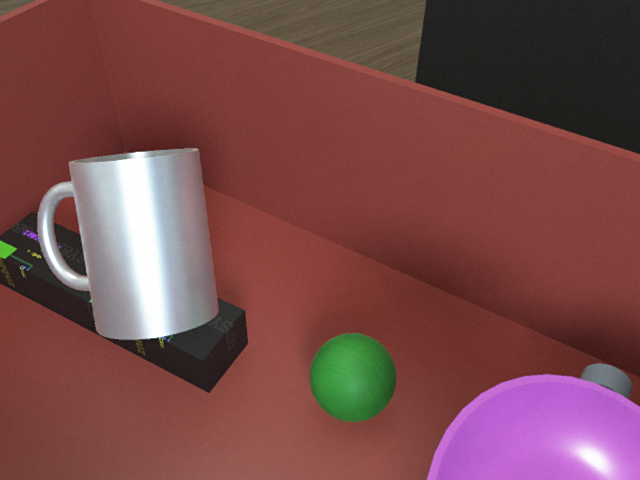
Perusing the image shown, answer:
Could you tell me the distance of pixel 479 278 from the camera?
0.49 m

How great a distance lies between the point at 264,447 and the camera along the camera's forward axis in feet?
1.37

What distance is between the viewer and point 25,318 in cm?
49.0

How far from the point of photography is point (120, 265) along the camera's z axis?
37.0cm

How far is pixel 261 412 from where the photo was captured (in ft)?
1.43

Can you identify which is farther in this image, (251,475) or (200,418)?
(200,418)

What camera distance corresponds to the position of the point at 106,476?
40.3 centimetres

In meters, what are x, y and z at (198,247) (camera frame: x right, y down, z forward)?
(-0.073, 0.004, 0.390)

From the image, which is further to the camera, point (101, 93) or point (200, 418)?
point (101, 93)

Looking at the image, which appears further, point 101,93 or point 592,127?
point 592,127

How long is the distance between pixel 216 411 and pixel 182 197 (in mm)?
152

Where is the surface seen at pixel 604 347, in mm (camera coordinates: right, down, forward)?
(203, 77, 463)

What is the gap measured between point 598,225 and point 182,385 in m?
0.29

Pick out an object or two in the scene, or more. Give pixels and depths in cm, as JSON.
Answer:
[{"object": "ball", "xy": [352, 377], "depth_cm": 39.7}]

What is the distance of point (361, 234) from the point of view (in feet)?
1.74

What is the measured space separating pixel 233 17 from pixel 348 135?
230.3cm

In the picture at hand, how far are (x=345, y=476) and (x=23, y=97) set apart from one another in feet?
1.24

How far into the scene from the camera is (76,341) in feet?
1.56
